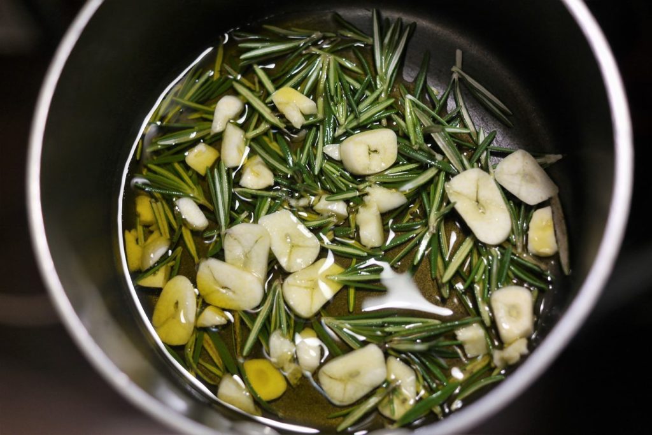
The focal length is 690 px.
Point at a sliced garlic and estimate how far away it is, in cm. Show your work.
Pixel: (481, 206)
Endpoints: (460, 173), (503, 241)
Span in pixels = √((503 - 460)² + (241 - 173)²) = 80 px
True span ≈ 2.2 cm
Distance = focal length · true span / span in pixels = 690 · 2.2 / 80 = 19.0 cm
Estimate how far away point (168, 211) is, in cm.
19.5
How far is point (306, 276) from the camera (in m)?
0.186
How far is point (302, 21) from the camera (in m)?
0.216
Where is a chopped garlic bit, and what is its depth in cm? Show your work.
Pixel: (542, 234)
Endpoints: (542, 208), (542, 256)
Span in pixels = 256 - 208 = 48 px
True span ≈ 1.3 cm
Distance = focal length · true span / span in pixels = 690 · 1.3 / 48 = 18.7 cm
